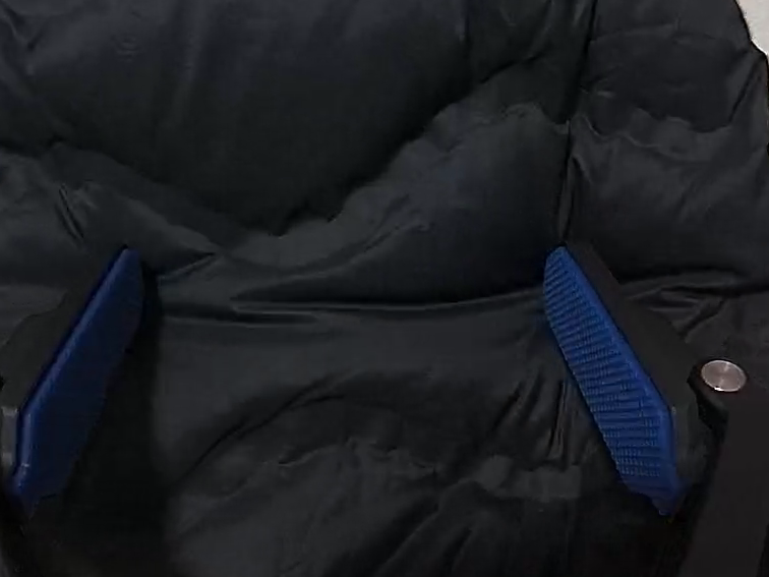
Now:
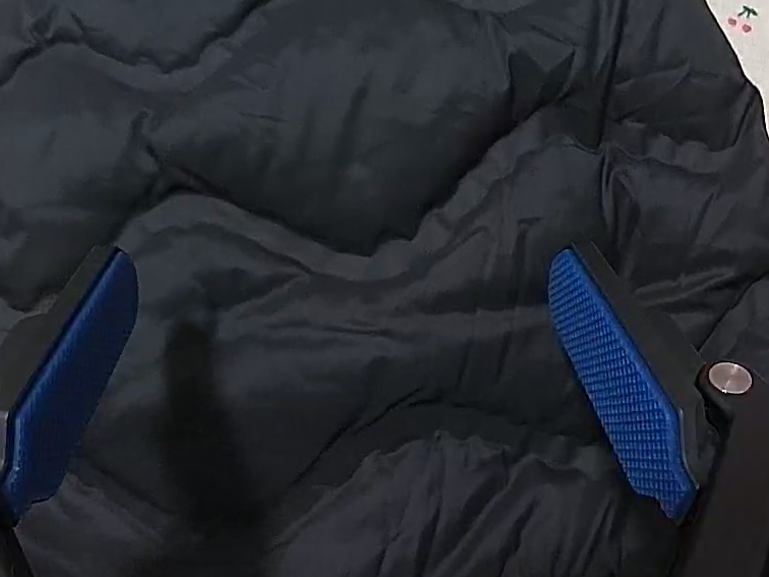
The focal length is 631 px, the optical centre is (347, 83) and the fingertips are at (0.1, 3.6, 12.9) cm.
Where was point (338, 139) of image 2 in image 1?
[249, 83]
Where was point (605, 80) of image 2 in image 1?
[583, 40]
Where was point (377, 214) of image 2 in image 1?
[295, 185]
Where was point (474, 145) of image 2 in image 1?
[417, 106]
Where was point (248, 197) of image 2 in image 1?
[141, 155]
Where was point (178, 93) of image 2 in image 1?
[59, 10]
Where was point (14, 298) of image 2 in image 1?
out of view
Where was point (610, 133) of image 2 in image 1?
[581, 104]
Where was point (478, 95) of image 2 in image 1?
[426, 39]
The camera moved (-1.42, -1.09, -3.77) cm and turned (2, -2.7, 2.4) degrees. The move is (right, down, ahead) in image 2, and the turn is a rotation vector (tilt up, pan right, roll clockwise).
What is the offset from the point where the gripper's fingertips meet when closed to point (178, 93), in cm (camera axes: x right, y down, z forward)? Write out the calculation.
Match in image 1: (59, 10)
Lens distortion: too large to triangulate
Depth by eye ≈ 15.9 cm
Right of the camera = (x − centre x) × depth ÷ focal length = (178 − 347) × 15.9 ÷ 631 = -4.3 cm
Down from the camera = (y − centre y) × depth ÷ focal length = (93 − 83) × 15.9 ÷ 631 = 0.3 cm
From the fingertips = (right, down, depth) − fingertips = (-4.3, 0.3, 15.9) − (0.1, 3.6, 12.9) = (-4.4, -3.3, 3.0) cm
Would the fingertips close on that exact spot? no
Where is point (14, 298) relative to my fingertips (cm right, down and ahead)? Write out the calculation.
Match in image 1: out of view, so can't triangulate
Depth by eye ≈ 14.7 cm
Right of the camera ≈ -9.0 cm
Down from the camera ≈ 5.8 cm
From the fingertips = (right, down, depth) − fingertips = (-9.0, 5.8, 14.7) − (0.1, 3.6, 12.9) = (-9.1, 2.2, 1.8) cm
Would the fingertips close on that exact spot? no
